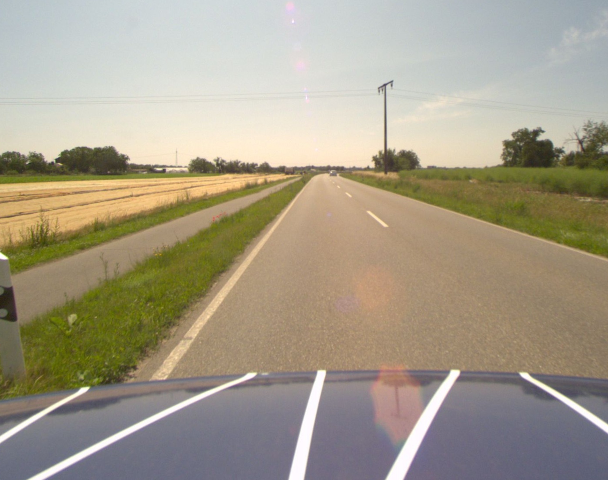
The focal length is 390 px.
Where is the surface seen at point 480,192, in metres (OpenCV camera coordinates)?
(9.94, -2.65, 21.63)

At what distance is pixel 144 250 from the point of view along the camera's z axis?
1122cm

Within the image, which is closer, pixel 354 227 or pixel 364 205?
pixel 354 227

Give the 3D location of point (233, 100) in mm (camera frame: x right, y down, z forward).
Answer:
(-7923, -15694, 43030)

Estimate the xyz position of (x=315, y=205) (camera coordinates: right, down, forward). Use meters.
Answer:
(0.59, -1.63, 18.25)

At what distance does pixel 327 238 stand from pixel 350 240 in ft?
1.98

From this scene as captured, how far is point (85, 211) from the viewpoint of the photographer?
2514cm

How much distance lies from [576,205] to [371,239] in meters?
10.3

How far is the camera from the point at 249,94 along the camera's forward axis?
3999cm

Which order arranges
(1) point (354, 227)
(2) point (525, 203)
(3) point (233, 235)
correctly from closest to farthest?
(3) point (233, 235) < (1) point (354, 227) < (2) point (525, 203)

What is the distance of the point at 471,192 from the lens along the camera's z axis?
2027cm

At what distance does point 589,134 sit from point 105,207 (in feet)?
235

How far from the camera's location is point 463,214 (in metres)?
13.8

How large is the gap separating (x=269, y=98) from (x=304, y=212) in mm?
32110

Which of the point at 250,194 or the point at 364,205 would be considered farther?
the point at 250,194

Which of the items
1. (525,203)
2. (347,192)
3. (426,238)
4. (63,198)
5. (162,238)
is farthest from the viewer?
(63,198)

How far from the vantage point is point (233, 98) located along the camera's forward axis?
1650 inches

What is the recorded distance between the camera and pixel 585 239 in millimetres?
8776

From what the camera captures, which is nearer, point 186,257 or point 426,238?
point 186,257

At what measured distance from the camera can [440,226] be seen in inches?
453

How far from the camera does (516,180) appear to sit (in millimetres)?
40567

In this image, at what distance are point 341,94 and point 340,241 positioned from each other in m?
39.1

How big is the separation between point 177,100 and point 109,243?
32.9 m
